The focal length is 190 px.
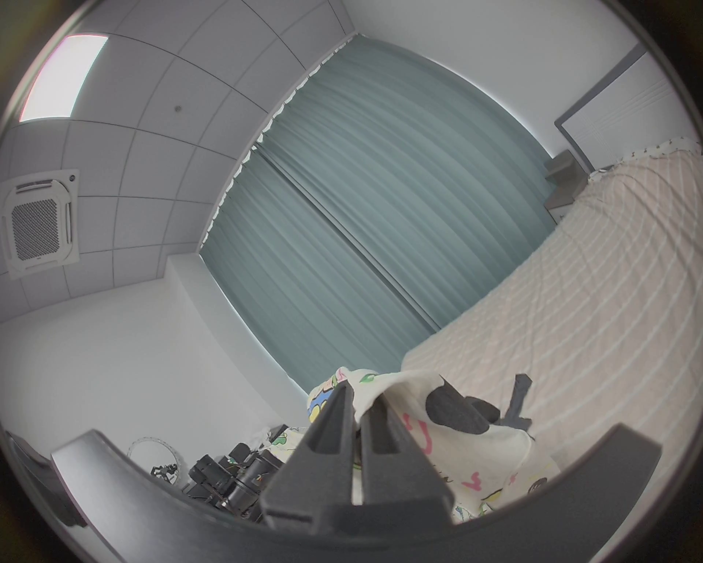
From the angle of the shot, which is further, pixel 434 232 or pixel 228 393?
pixel 228 393

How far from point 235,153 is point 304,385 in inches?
105.91

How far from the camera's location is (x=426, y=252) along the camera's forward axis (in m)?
1.377

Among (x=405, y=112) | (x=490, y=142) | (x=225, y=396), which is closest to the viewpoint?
(x=490, y=142)

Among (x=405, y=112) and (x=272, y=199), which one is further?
(x=272, y=199)

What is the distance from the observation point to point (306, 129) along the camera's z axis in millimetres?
1466

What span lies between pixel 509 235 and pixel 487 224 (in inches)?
8.00

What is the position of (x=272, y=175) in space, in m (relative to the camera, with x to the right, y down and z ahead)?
(-0.782, -1.054, 1.657)

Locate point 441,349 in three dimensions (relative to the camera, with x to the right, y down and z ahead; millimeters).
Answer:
(538, 402, 1032)

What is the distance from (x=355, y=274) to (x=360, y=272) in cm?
4.7

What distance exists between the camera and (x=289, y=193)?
163.3 cm

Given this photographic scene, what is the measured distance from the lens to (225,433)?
4.376 feet

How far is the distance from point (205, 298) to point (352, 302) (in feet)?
5.749

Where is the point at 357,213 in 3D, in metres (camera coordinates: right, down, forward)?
(0.053, -0.545, 1.477)

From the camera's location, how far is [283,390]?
185.8cm

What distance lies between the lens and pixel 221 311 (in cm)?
196.8

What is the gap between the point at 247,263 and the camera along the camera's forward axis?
1.937 meters

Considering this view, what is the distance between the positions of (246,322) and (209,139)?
79.59 inches

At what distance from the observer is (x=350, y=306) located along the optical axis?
5.407ft

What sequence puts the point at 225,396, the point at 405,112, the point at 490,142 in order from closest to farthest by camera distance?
the point at 490,142, the point at 405,112, the point at 225,396

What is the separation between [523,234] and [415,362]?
4.121 ft

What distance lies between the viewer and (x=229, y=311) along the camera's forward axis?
2.050 m

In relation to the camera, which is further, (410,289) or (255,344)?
(255,344)
